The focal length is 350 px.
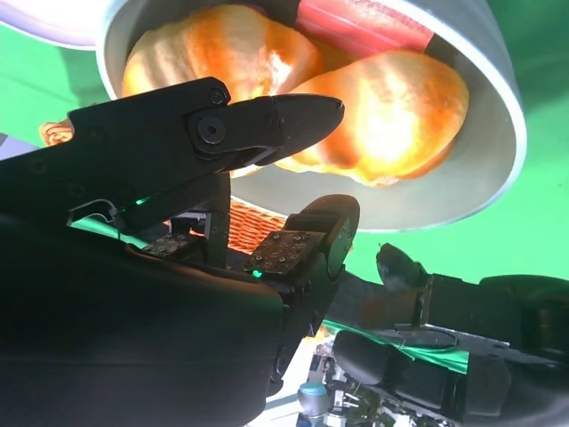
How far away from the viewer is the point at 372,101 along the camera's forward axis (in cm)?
16.7

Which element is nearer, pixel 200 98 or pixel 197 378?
pixel 197 378

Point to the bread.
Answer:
(391, 116)

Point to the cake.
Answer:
(356, 21)

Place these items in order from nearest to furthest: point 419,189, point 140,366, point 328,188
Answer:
point 140,366 < point 419,189 < point 328,188

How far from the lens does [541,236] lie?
1.218ft

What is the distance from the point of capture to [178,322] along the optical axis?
7.7 centimetres

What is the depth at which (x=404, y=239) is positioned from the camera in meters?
0.494

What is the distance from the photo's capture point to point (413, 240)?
1.605 feet

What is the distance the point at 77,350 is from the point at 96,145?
5.2 centimetres

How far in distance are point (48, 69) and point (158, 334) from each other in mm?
375

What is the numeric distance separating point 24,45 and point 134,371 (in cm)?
36.6

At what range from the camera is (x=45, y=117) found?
445 mm

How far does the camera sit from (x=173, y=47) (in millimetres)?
158

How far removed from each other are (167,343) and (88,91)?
367mm

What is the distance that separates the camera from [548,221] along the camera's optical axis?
34.2 cm

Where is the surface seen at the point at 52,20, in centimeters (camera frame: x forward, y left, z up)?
(24.9, 17.1, 13.9)

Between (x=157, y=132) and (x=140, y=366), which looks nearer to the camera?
(x=140, y=366)

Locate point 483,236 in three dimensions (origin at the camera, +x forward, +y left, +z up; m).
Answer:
(0.414, -0.235, -0.028)
